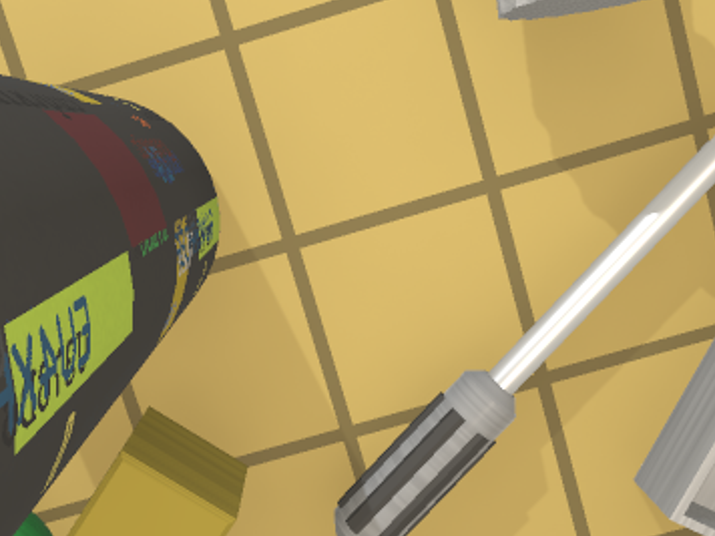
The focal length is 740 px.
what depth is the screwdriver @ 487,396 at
Around 15.7 cm.
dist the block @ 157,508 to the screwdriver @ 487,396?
Around 7.0 cm.
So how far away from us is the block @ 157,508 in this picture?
Around 14.4 cm.
